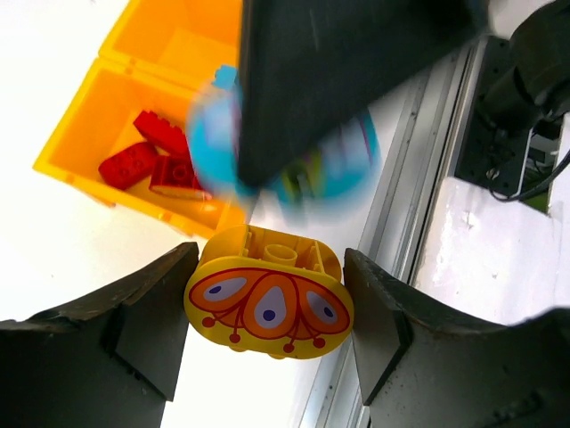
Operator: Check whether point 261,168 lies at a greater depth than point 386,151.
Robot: no
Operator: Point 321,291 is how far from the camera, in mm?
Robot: 120 mm
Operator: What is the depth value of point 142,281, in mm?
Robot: 102 mm
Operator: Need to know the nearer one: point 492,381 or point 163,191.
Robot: point 492,381
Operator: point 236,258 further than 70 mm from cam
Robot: yes
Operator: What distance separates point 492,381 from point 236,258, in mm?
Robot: 83 mm
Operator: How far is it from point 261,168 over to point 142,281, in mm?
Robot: 48 mm
